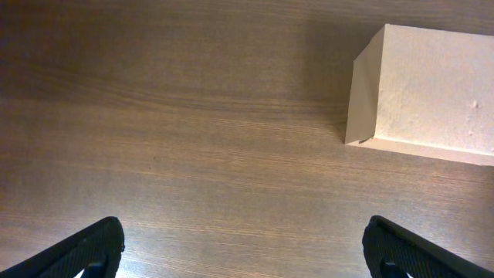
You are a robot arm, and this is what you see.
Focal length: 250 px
[request] Is the container located at (432, 88) sitting left or right of the fingertips? Format: JSON
[reply] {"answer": "right"}
[request] With 9cm more along my pointing direction, would I still be short of the container located at (432, 88)? Format: JSON
[reply] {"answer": true}
